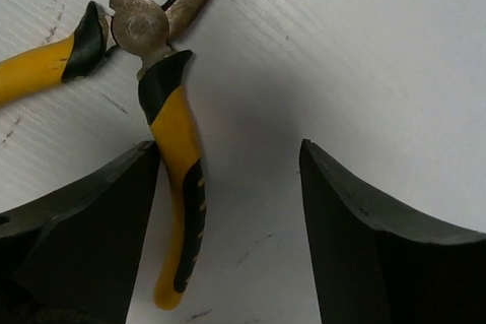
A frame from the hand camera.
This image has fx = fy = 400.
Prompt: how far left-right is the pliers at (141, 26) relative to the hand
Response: 27 millimetres left or so.

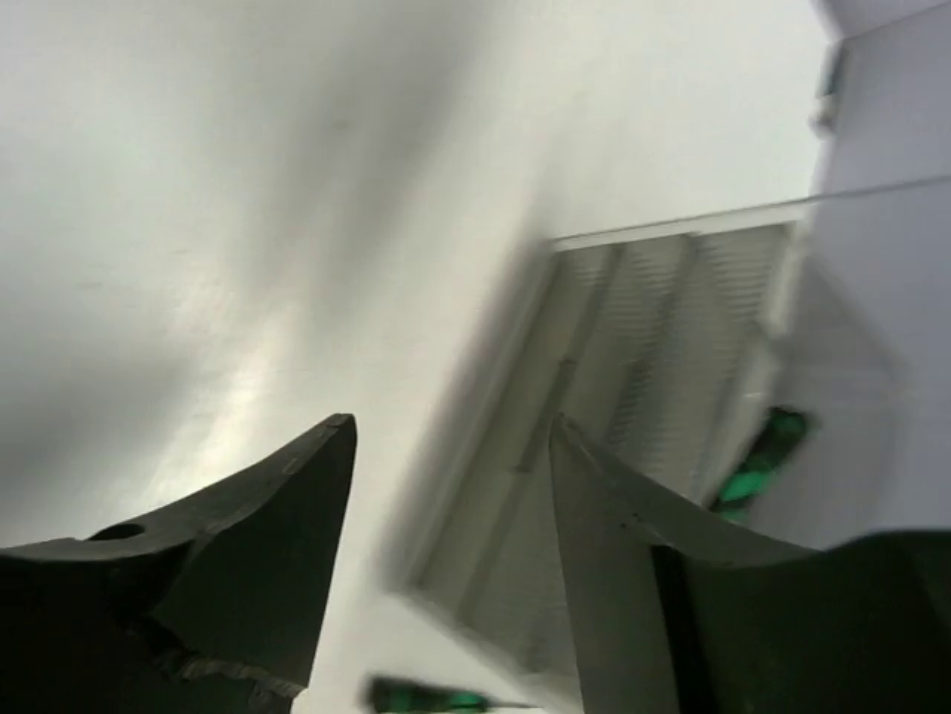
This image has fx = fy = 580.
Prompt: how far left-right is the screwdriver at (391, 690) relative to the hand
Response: 42 millimetres left or so.

